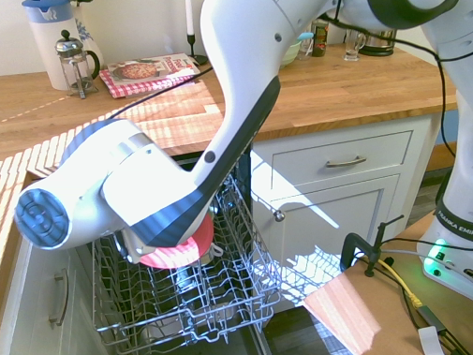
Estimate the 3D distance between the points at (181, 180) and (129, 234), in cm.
19.4
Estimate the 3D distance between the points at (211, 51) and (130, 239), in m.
0.33
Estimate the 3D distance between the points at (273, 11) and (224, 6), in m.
0.05
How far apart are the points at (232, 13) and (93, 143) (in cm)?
21.1
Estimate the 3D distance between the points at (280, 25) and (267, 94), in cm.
6.9
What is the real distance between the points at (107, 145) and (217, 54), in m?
0.16
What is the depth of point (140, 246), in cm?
58.3
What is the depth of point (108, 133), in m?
0.42
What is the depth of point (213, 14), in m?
0.37
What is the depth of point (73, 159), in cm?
41.2
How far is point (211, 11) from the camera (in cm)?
37.2
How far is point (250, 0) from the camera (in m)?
0.36
